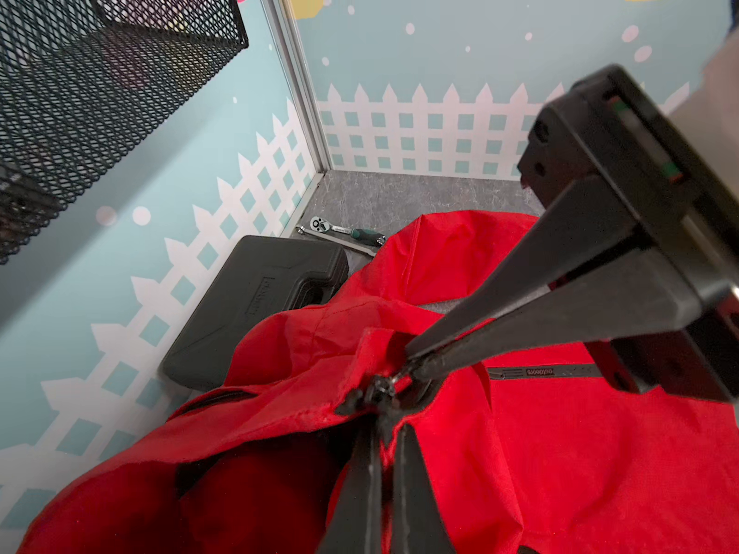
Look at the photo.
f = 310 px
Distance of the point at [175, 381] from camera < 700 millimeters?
yep
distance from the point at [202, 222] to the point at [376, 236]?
277 millimeters
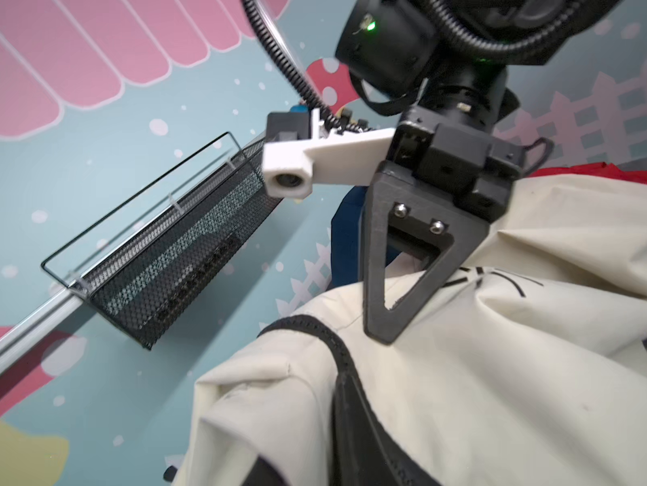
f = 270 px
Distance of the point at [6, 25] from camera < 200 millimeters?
nope
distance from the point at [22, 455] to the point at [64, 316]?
160 millimeters
